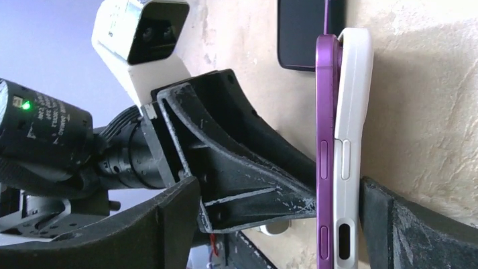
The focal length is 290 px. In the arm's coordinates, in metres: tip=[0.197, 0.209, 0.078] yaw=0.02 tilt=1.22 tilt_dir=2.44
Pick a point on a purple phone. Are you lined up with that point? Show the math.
Purple phone: at (328, 56)
Where the gripper would land if it went straight down: (375, 165)
Gap right in the picture ≈ 0.021 m, ignoring height (the point only appears left of the landing spot because of the viewpoint)
Gap up in the picture ≈ 0.060 m
Picture right, in the arm's axes = (cos(yaw), sin(yaw)) = (cos(0.02), sin(0.02)) = (1.000, 0.020)
Picture up, in the arm's axes = (-sin(yaw), cos(yaw)) = (-0.020, 1.000)
Move = gap right · picture right + gap up · picture up = 0.021 · (1.000, 0.020) + 0.060 · (-0.020, 1.000) = (0.020, 0.060) m
Target = tip + move = (0.197, 0.209) + (0.020, 0.060) = (0.217, 0.269) m
Length of the move = √(0.020² + 0.060²) = 0.063 m
Lined up (within 0.02 m)? 0.063 ≥ 0.02, so no
